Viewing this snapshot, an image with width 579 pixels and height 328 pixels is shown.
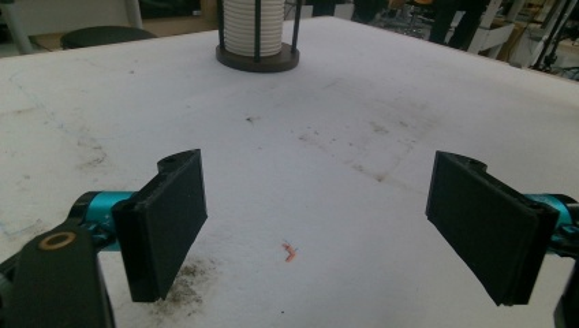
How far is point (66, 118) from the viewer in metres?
0.227

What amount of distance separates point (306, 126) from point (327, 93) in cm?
7.9

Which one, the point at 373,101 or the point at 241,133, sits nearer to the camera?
the point at 241,133

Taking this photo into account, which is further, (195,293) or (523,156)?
(523,156)

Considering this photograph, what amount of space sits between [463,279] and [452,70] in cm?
39.5

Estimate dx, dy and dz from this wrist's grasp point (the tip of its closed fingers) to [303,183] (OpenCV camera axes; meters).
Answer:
(0.000, 0.006, 0.083)

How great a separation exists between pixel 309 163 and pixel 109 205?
0.494 ft

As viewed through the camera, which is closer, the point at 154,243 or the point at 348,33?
the point at 154,243

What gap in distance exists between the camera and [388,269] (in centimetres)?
15.0

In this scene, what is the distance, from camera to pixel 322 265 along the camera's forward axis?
147mm

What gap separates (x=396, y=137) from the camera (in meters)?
0.261

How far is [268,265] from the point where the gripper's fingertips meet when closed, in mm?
56

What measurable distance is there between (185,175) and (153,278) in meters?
0.030

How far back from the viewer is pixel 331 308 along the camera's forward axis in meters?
0.130

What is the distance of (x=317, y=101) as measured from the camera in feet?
0.988

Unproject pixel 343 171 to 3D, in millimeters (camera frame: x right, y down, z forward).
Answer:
(38, 5, 212)

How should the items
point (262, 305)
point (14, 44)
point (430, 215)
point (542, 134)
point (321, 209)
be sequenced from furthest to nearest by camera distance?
point (14, 44), point (542, 134), point (321, 209), point (262, 305), point (430, 215)

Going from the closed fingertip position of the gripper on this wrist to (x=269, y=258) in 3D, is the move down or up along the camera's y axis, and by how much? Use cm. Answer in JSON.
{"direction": "down", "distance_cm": 4.0}

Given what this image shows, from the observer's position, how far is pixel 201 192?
0.335 feet

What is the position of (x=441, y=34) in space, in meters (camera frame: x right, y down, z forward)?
(1.457, -1.238, 2.823)

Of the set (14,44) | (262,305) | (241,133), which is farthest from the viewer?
(14,44)

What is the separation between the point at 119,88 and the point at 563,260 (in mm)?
358

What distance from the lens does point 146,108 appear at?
0.829 feet

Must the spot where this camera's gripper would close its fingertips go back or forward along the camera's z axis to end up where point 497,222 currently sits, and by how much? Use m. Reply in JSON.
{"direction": "back", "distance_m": 0.041}

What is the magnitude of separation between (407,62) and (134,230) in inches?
18.85

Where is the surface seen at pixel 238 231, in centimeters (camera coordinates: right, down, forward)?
(-2.8, 3.6, 15.8)

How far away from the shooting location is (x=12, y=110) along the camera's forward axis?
0.749 ft
